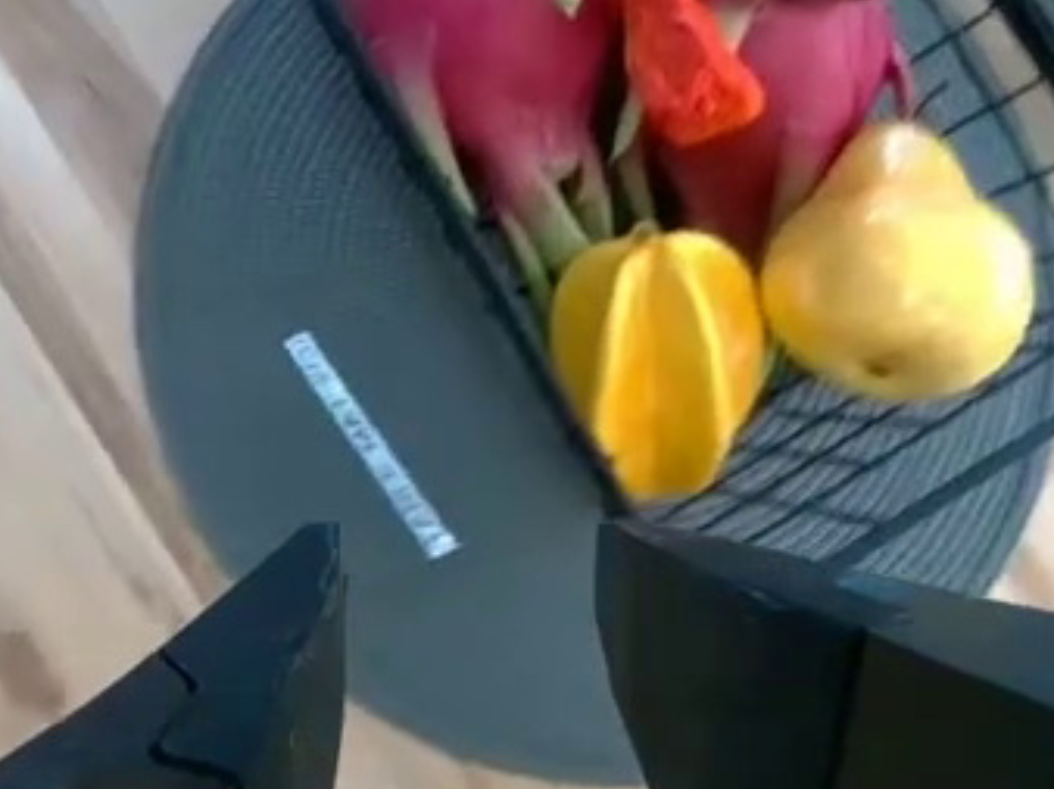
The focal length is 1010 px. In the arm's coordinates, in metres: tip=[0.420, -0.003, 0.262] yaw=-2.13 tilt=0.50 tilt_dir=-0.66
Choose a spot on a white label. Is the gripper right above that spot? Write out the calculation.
White label: pixel (416, 513)
Going straight down, the gripper lands at: (370, 535)
Offset right in the image ≈ 0.017 m
Offset up in the image ≈ 0.008 m
Image right, in the arm's axes = (cos(yaw), sin(yaw)) = (cos(-2.13), sin(-2.13)) = (-0.531, -0.848)
Image up, in the arm's axes = (-sin(yaw), cos(yaw)) = (0.848, -0.531)
Move = offset right * image right + offset up * image up = 0.017 * (-0.531, -0.848) + 0.008 * (0.848, -0.531) = (-0.002, -0.019) m
Goal = tip + move = (0.420, -0.003) + (-0.002, -0.019) = (0.418, -0.022) m
Length of the move = sqrt((-0.002)^2 + (-0.019)^2) = 0.019 m
Lined up (within 0.02 m)? 0.019 < 0.02, so yes
